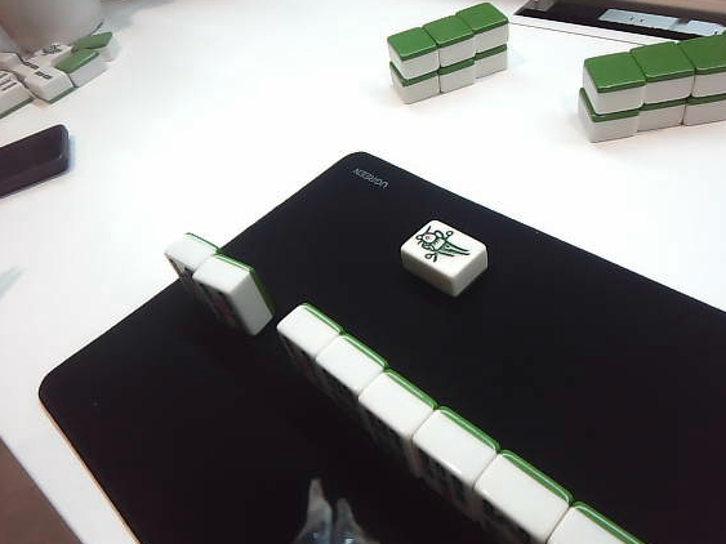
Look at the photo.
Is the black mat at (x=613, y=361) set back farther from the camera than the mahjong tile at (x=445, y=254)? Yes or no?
no

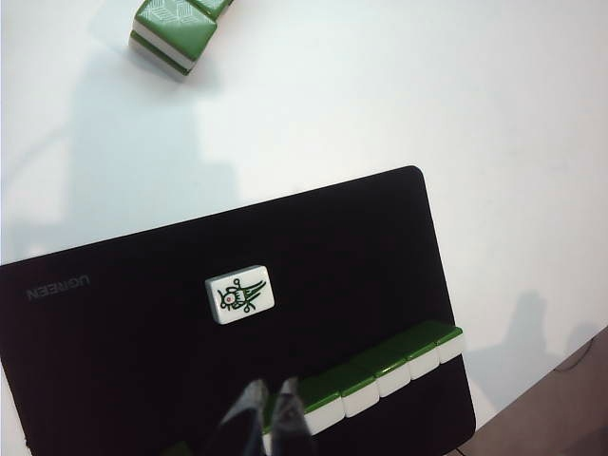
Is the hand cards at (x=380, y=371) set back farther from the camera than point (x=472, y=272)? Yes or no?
no

